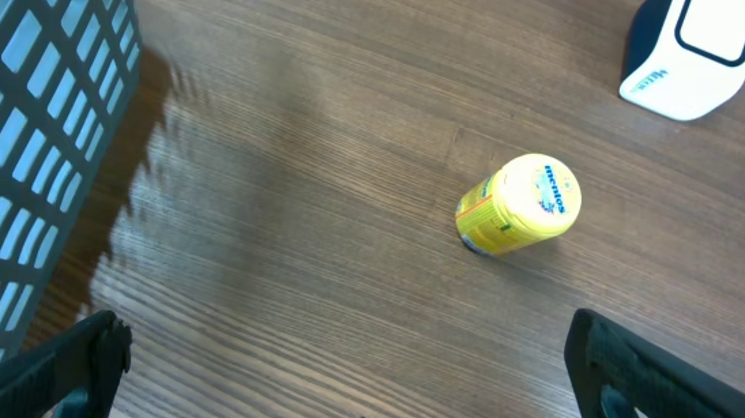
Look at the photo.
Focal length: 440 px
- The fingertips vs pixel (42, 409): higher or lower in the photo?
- Higher.
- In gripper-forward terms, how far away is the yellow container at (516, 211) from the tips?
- 6.9 inches.
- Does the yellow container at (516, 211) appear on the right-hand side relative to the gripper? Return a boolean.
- True
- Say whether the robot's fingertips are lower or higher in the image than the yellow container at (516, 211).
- Lower.
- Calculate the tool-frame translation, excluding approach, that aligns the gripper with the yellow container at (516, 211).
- 4.3 inches to the right / 2.8 inches down.
